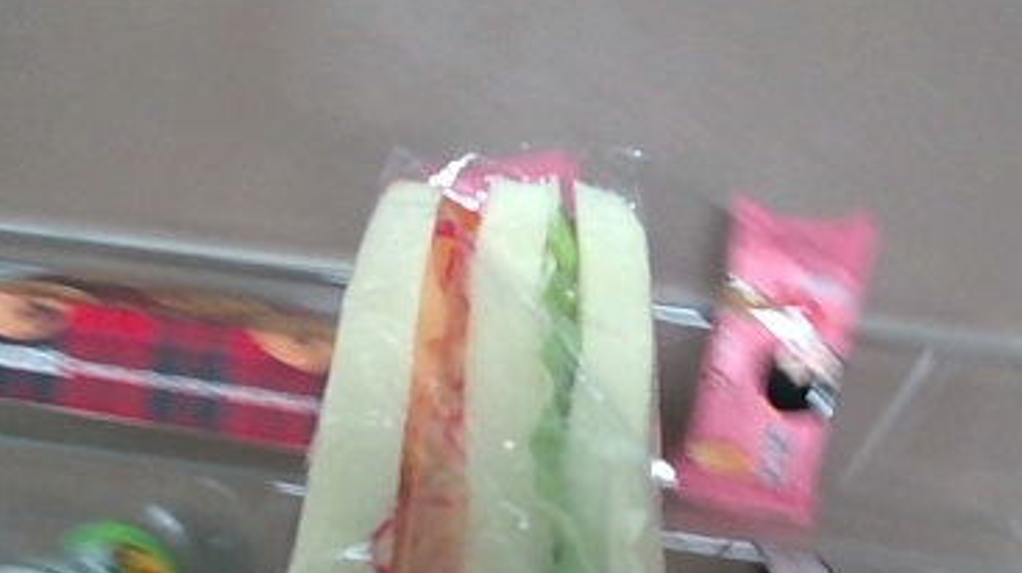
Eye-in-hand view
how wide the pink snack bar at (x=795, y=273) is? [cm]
approx. 5.3 cm
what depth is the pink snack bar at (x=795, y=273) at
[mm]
approx. 411 mm
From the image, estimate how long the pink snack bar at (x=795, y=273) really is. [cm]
approx. 11.8 cm
